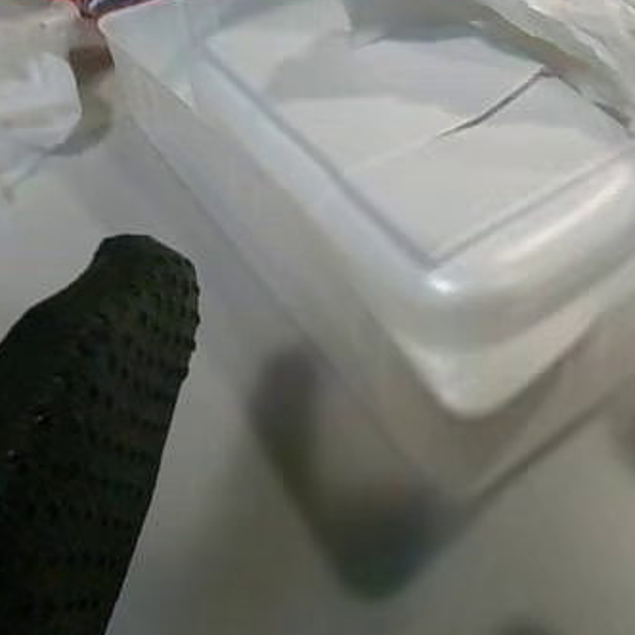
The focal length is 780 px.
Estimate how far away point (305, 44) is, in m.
0.179
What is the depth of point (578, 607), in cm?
11.6
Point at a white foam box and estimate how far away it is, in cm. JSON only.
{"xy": [467, 234], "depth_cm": 13.7}
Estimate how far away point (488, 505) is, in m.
0.129
